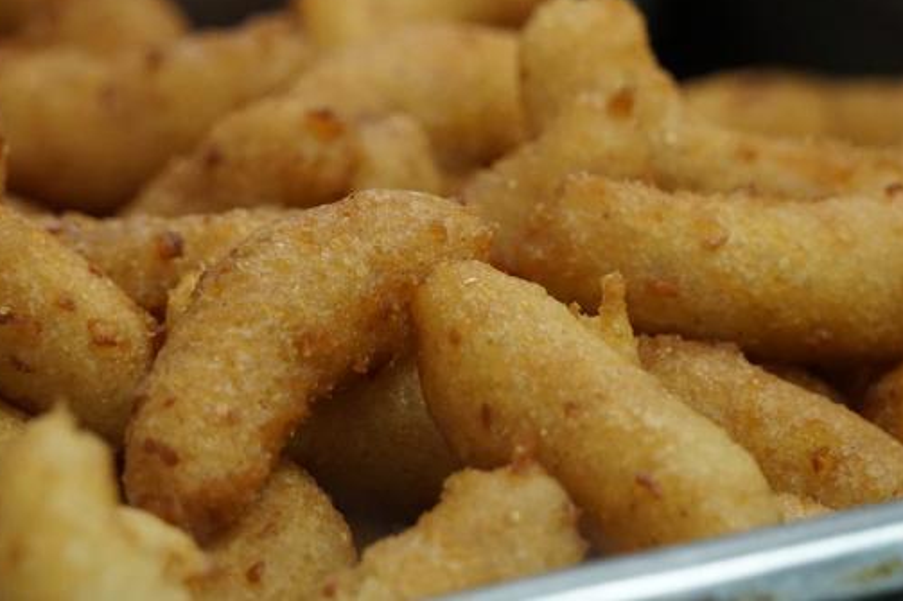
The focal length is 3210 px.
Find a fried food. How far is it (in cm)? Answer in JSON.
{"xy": [279, 345], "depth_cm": 53.9}
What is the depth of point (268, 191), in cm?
64.8
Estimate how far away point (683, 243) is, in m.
0.584
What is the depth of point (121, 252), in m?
0.600
